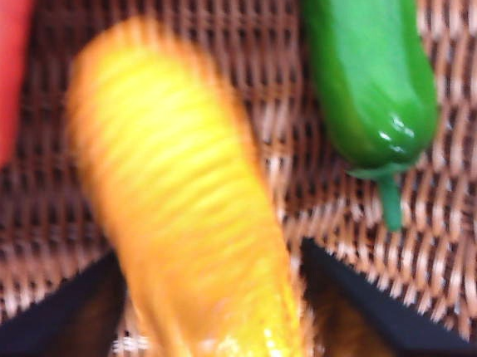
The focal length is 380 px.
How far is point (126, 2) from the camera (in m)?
0.118
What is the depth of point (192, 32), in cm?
12.5
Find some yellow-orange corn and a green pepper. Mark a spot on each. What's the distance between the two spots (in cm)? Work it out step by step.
Yellow-orange corn: at (186, 173), depth ~ 9.0 cm
Green pepper: at (365, 66), depth ~ 10.8 cm
Offset across the image ~ 5.8 cm
Depth offset = 10.8 - 9.0 = 1.8 cm
Distance = sqrt(offset across the image**2 + depth offset**2) = sqrt(5.8**2 + 1.8**2) = 6.1 cm
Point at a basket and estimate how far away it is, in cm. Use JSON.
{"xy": [227, 8], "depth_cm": 12.7}
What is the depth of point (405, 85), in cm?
10.6
